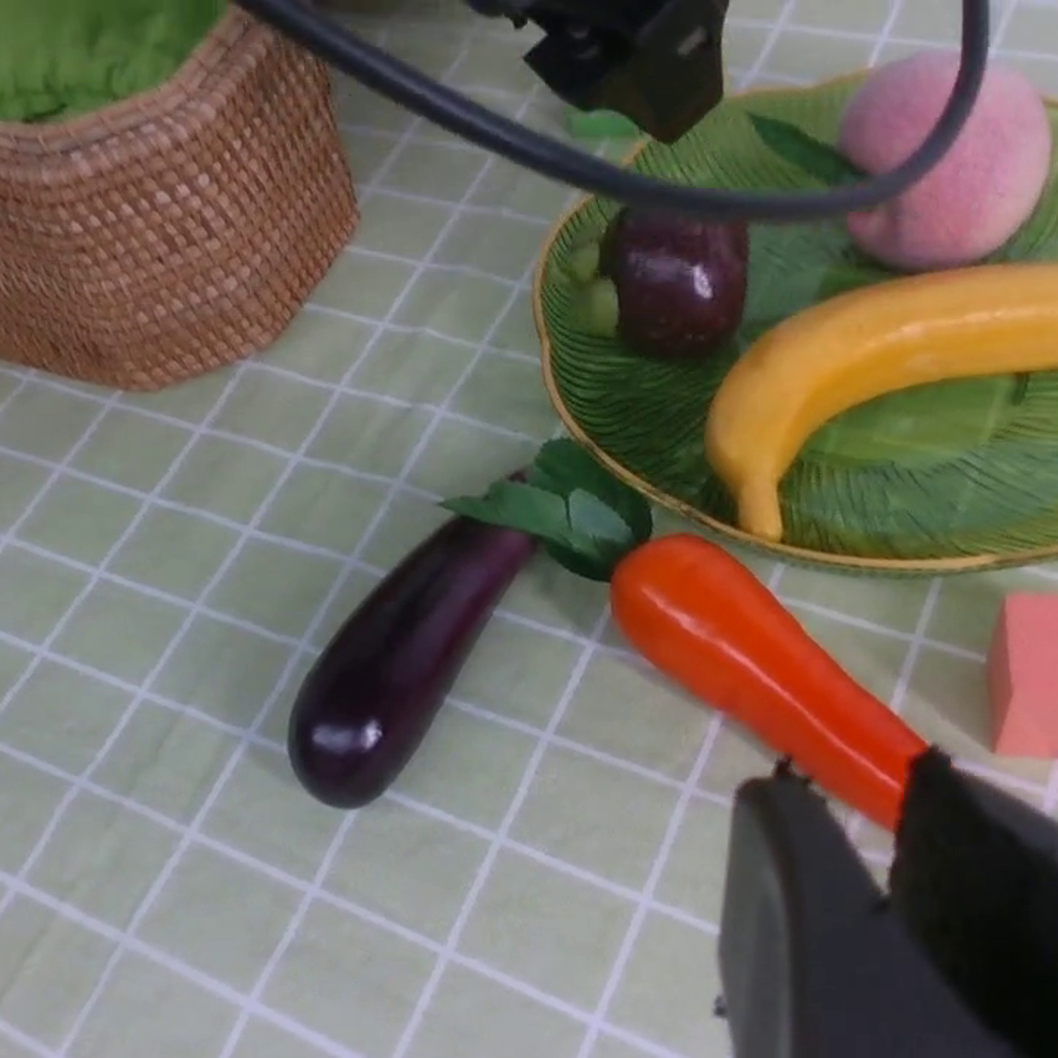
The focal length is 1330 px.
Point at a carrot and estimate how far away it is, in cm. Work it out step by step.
Position in the image: (745, 663)
Edges: (737, 722), (806, 630)
Apparent size = √((806 - 737)² + (722 - 630)²) = 115 px
Actual size ≈ 3.6 cm
Distance = focal length · actual size / apparent size = 1330 · 3.6 / 115 = 41.6 cm
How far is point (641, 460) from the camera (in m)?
0.49
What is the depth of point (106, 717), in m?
0.49
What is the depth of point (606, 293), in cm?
50.6
